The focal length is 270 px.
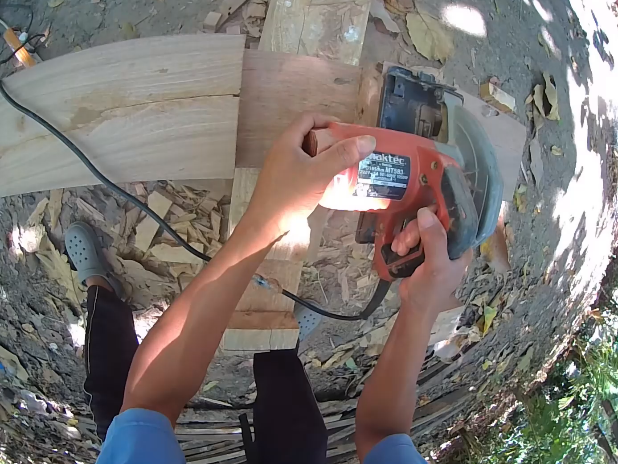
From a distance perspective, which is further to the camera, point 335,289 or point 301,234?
point 335,289

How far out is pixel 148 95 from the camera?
236 mm

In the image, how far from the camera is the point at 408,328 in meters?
0.283

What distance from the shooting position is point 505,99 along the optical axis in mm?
753

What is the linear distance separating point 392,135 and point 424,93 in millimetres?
128

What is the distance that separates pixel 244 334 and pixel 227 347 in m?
0.055

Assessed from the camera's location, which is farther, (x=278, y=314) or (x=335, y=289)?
(x=335, y=289)

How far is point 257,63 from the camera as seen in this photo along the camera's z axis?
317mm

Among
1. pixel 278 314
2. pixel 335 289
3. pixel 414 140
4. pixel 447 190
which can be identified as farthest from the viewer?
pixel 335 289

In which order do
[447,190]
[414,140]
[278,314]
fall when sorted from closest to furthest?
[447,190]
[414,140]
[278,314]

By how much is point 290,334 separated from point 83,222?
0.662m

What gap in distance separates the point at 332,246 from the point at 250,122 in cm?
54.2

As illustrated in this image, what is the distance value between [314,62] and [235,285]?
0.317 metres

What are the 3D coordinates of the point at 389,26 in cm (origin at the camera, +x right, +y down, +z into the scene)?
(23.7, -59.4, 59.9)

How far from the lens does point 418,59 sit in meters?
0.696

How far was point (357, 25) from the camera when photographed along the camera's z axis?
0.385 m

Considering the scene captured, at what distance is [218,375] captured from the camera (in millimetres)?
909

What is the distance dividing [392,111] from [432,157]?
4.44 inches

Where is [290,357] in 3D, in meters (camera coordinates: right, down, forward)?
(-0.053, 0.366, 0.743)

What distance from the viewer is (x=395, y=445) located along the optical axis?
273 millimetres

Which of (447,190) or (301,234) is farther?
(301,234)

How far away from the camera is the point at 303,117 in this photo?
0.255 meters

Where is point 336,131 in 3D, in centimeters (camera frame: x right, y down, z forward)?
(2.7, -9.6, 25.0)
